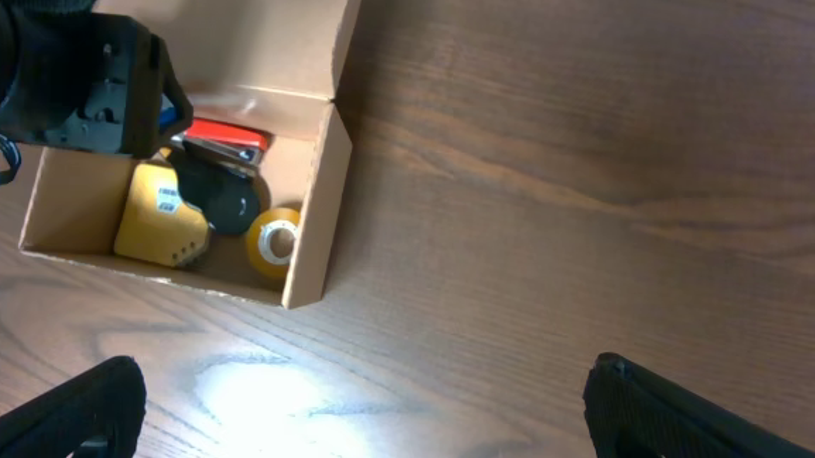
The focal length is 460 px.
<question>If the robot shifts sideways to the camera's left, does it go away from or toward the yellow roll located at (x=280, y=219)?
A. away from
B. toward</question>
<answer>B</answer>
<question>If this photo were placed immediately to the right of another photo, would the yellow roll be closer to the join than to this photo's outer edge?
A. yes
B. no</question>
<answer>A</answer>
